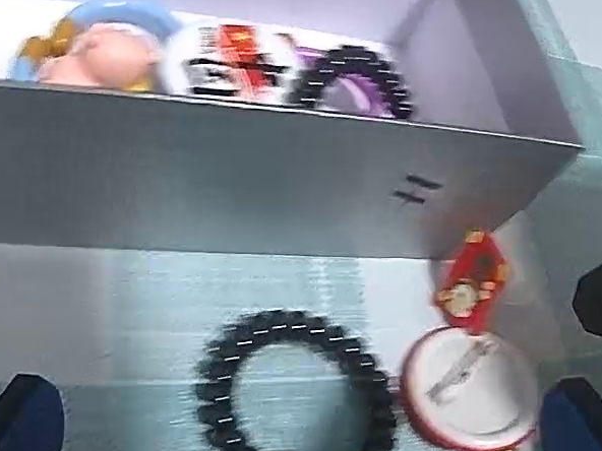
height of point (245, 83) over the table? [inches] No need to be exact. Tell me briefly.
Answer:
It's 1 inch up.
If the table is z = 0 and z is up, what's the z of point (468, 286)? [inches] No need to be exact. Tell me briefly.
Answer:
Its height is 0 inches.
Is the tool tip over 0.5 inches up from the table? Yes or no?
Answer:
Yes.
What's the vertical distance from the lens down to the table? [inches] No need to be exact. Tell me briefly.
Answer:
The camera is at 6 inches.
